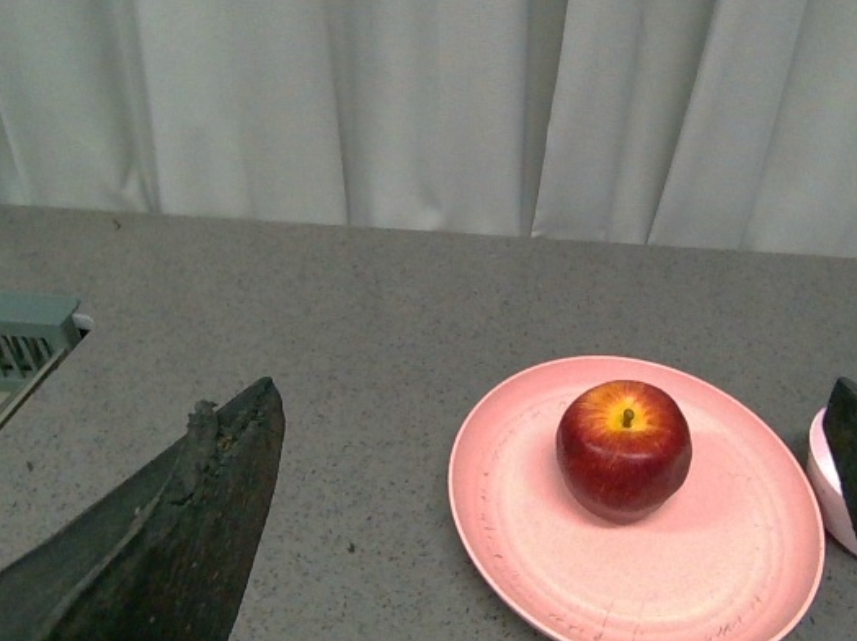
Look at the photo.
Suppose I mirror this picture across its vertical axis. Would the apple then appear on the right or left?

left

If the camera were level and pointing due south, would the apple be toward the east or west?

west

